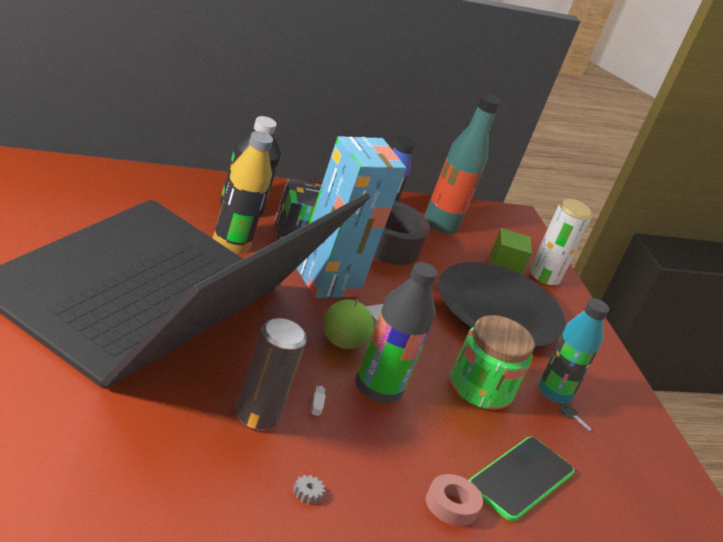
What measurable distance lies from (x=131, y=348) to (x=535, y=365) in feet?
1.900

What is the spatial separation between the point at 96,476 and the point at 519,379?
1.871 feet

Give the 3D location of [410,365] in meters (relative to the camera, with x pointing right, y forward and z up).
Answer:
(0.061, 1.556, -0.118)

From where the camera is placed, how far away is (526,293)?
1.878 m

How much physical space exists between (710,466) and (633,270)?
0.530 metres

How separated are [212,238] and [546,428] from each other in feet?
1.765

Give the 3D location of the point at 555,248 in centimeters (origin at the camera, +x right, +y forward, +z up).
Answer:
(29.6, 189.9, 3.4)

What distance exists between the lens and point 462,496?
1470 millimetres

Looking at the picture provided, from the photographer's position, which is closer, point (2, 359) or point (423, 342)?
point (2, 359)

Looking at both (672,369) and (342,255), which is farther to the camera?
(672,369)

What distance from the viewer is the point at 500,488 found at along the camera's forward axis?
150.0cm

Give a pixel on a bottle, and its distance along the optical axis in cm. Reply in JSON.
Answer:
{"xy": [574, 353], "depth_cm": 164.9}

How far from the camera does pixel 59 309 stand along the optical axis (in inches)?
59.86

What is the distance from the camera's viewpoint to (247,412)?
145.4 cm

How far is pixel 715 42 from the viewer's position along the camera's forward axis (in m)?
2.868

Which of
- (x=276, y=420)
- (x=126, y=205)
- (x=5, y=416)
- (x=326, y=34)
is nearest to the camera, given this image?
(x=5, y=416)

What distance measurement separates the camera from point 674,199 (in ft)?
10.285

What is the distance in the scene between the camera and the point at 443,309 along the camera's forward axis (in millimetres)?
1798
